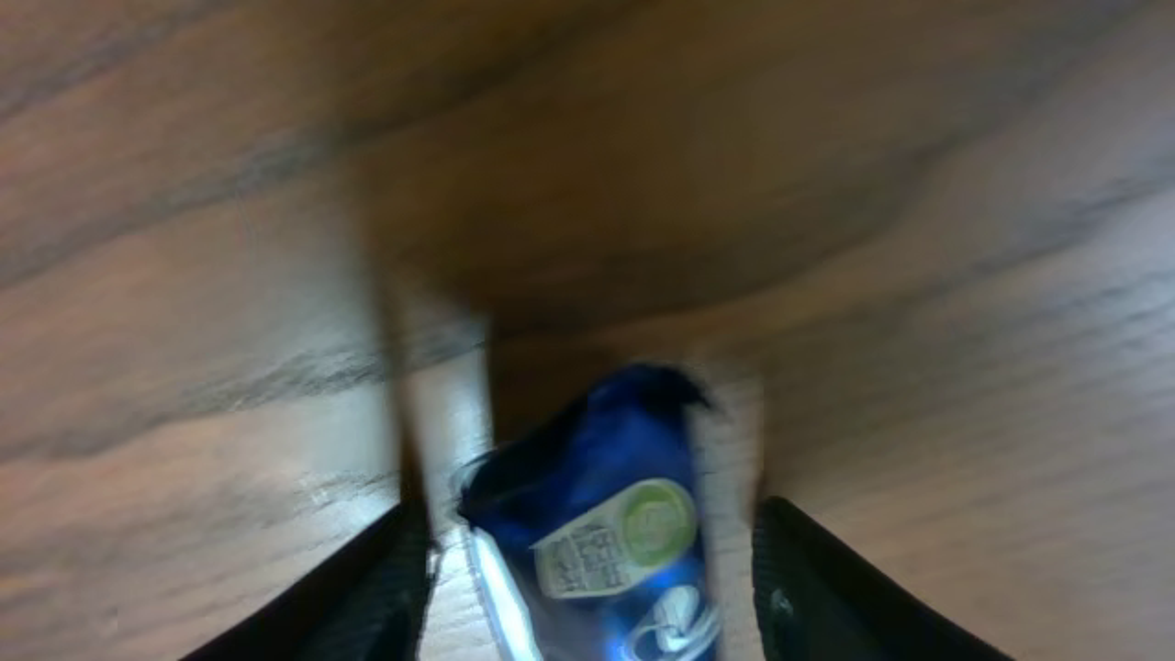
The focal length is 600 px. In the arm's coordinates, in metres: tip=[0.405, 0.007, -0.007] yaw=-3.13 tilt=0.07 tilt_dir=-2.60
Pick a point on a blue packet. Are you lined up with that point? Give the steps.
Blue packet: pixel (577, 507)
Where the gripper would land: (581, 546)
Gap right in the image ~ -0.001 m
Gap up in the image ~ 0.021 m
Image right, in the arm's axes = (cos(yaw), sin(yaw)) = (cos(-3.13), sin(-3.13)) = (-1.000, -0.012)
Image up, in the arm's axes = (-sin(yaw), cos(yaw)) = (0.012, -1.000)
Move = gap right * image right + gap up * image up = -0.001 * (-1.000, -0.012) + 0.021 * (0.012, -1.000) = (0.001, -0.021) m
Goal = tip + move = (0.405, 0.007) + (0.001, -0.021) = (0.406, -0.014) m
Distance to move = sqrt(0.001**2 + (-0.021)**2) = 0.021 m
Lined up (within 0.02 m)? 0.021 >= 0.02, so no
